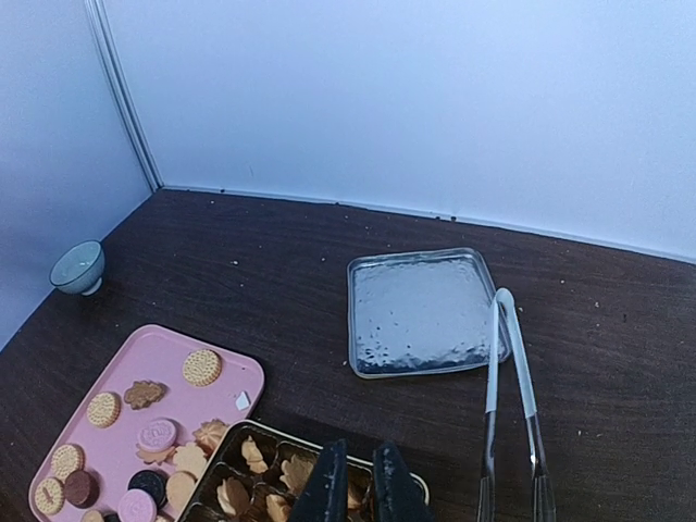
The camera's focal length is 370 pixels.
| camera range to the spot at pixel column 301, row 262 (mm) | 534 |
| which nearer the spot at pixel column 181, row 278 vs the spot at pixel column 415, row 59 | spot at pixel column 415, row 59 |
| closer to viewer the spot at pixel column 277, row 232 vs the spot at pixel column 510, row 78 | spot at pixel column 510, row 78 |
| camera depth of the spot at pixel column 235, row 98 (mm) | 596 |
